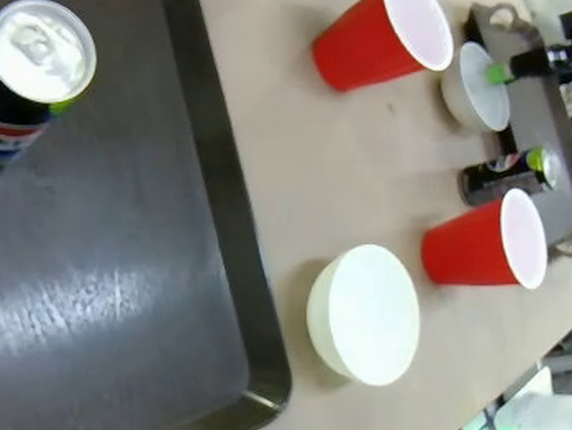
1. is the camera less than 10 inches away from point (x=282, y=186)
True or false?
false
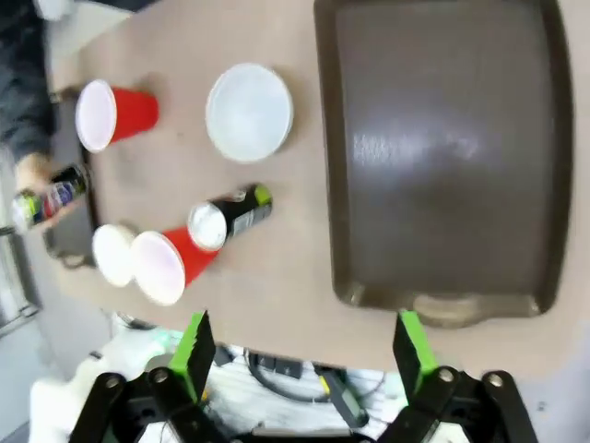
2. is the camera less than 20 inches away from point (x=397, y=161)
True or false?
true
